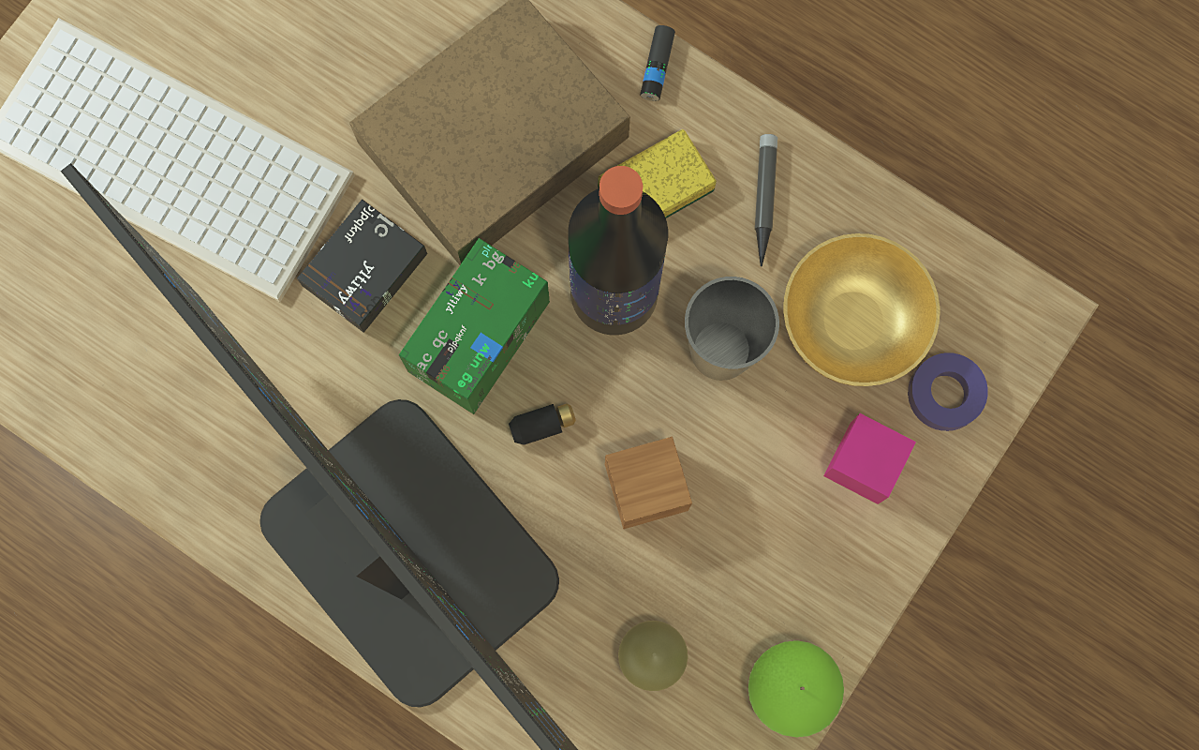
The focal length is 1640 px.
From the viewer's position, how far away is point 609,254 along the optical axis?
1.205 metres

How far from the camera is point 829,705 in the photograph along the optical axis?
1294 mm

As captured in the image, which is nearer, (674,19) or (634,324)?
(634,324)

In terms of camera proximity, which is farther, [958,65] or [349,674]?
[958,65]

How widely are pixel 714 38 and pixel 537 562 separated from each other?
3.835 ft

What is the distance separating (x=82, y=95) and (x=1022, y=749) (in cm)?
142.9

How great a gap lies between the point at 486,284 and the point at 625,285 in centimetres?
15.2

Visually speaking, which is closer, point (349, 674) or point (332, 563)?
point (332, 563)

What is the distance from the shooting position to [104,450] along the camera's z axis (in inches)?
54.78

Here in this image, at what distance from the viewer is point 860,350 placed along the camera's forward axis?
4.620 ft

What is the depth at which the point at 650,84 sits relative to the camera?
4.719 feet

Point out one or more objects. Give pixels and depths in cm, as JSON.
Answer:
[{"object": "plug", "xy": [540, 423], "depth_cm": 137.3}]

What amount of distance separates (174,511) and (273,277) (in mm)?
215

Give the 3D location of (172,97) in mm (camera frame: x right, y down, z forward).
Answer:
(-374, -243, 1435)

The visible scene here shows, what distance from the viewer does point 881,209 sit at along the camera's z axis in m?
1.437

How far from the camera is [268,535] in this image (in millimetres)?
1368

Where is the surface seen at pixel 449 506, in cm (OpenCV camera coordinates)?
(-12.6, 11.0, 137.4)

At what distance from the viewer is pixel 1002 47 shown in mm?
2325
